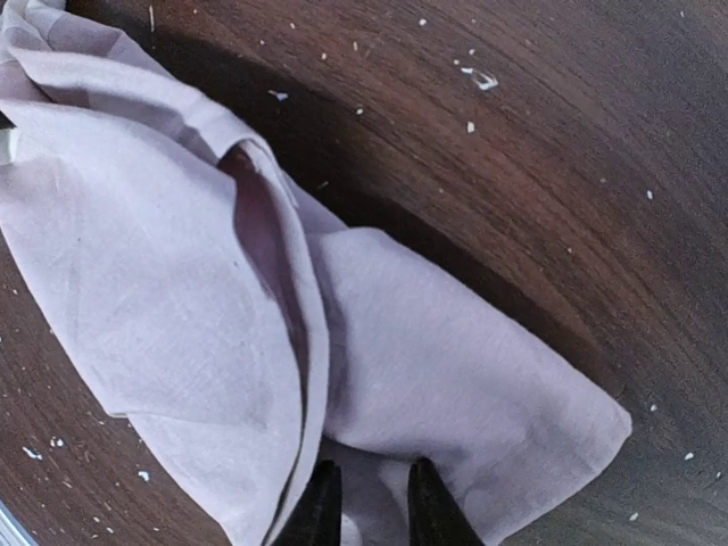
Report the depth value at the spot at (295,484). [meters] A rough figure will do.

0.09 meters

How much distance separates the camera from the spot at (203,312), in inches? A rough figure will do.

3 inches

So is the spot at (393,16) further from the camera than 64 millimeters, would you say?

Yes

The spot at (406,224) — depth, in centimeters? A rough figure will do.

9 centimeters

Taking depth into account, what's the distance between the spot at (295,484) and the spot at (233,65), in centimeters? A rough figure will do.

11 centimeters

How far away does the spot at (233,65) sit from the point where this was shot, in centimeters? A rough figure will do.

9 centimeters

